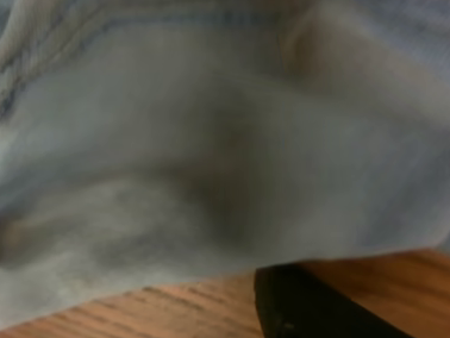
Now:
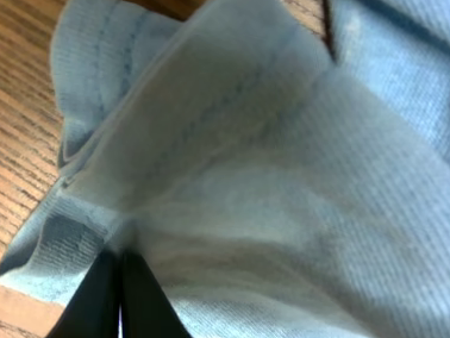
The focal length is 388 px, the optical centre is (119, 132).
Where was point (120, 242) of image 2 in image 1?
moved
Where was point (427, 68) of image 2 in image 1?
out of view
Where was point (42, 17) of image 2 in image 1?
out of view
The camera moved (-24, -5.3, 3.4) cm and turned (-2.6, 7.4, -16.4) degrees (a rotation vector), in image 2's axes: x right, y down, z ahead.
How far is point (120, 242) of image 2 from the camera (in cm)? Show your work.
In image 1: it moved, so can't triangulate
Depth by eye ≈ 8.6 cm
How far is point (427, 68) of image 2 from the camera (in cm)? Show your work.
In image 1: out of view, so can't triangulate
Depth by eye ≈ 6.7 cm
